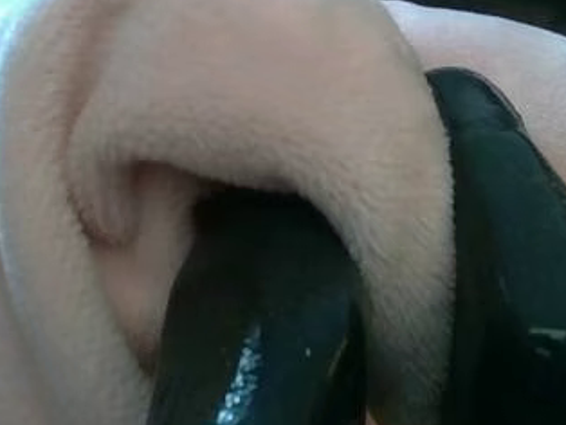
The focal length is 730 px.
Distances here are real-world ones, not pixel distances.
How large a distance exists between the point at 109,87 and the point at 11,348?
3.1cm

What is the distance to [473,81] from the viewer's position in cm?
8.7

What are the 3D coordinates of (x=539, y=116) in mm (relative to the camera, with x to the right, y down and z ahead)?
(34, -13, 96)

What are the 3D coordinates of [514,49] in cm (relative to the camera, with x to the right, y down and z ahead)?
(3.3, -2.3, 10.1)

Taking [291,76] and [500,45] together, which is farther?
[500,45]

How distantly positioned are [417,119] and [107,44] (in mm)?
29

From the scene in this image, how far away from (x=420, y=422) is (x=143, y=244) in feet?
0.100

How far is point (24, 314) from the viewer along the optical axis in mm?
72

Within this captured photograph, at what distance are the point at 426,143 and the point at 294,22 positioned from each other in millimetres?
16

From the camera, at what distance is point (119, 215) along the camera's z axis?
2.71 inches

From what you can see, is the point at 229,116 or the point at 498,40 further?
the point at 498,40

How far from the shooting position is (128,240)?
71 mm

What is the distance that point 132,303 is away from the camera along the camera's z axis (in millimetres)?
73

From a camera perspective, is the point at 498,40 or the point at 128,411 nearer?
the point at 128,411

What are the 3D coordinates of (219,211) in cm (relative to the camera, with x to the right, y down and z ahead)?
(-0.6, 0.0, 6.7)

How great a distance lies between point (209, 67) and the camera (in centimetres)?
6.2

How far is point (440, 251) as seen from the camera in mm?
62

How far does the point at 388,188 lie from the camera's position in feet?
0.199

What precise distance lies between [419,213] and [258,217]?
14mm

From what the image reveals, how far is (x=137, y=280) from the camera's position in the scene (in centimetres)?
7.2

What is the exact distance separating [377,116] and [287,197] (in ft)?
0.036
